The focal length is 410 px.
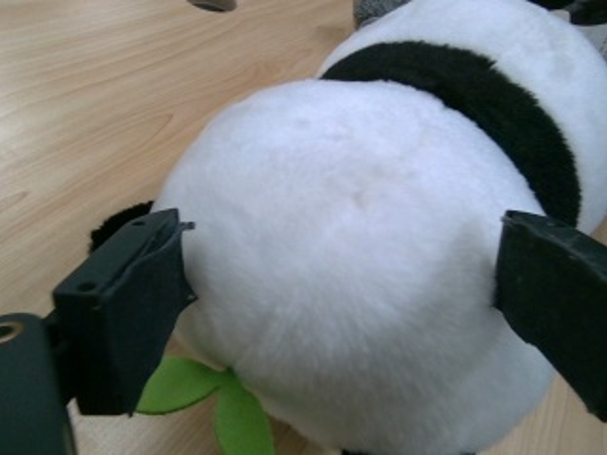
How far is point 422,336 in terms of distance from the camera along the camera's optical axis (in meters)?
0.10

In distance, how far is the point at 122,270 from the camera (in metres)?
0.07

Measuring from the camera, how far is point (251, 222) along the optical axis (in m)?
0.11

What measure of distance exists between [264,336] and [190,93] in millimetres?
221

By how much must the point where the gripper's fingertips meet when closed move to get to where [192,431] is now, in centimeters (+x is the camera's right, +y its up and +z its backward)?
(-5.0, -7.0, -4.1)

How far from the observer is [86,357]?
0.211ft

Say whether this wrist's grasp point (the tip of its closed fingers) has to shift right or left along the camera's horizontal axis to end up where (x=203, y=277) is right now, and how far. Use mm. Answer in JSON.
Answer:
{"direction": "left", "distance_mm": 34}

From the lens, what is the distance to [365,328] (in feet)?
0.33

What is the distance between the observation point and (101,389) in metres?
0.07

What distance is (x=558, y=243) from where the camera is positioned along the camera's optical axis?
0.07m

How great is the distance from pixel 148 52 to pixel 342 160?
24.8 cm

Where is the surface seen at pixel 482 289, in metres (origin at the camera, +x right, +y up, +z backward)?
(0.044, -0.015, -0.102)

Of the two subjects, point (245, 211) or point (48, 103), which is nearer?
point (245, 211)

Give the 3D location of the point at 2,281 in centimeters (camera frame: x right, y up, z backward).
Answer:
(-12.6, -2.3, -16.9)

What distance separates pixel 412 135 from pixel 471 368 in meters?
0.07

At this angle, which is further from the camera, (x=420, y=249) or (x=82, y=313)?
(x=420, y=249)

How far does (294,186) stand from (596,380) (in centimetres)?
7.6

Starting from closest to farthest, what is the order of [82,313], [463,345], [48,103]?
[82,313]
[463,345]
[48,103]

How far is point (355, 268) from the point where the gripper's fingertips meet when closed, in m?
0.01

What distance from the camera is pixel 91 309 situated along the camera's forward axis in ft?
0.20

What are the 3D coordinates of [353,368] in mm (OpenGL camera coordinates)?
(13, -35, -103)

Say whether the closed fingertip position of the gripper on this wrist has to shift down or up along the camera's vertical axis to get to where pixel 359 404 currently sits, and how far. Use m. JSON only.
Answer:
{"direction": "down", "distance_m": 0.039}

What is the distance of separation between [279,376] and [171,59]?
267 mm

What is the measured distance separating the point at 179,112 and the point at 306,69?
5.04 inches

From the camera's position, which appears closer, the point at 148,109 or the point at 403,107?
the point at 403,107

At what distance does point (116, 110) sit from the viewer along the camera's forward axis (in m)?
0.25

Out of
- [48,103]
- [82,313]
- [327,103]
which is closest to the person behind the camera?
[82,313]
